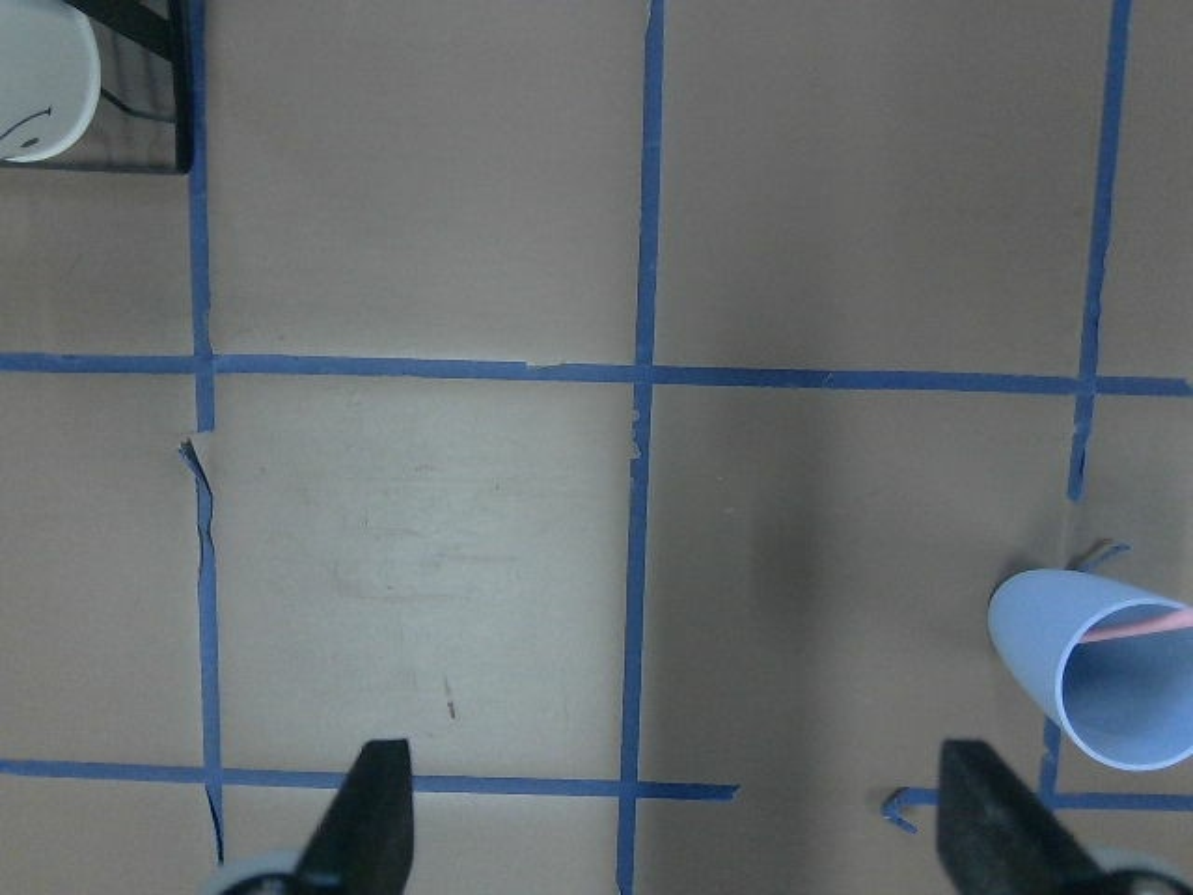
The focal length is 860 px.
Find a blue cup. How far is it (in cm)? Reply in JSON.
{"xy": [1115, 694], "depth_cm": 43.6}
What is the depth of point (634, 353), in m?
0.472
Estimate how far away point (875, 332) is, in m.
0.469
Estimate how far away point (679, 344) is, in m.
0.472
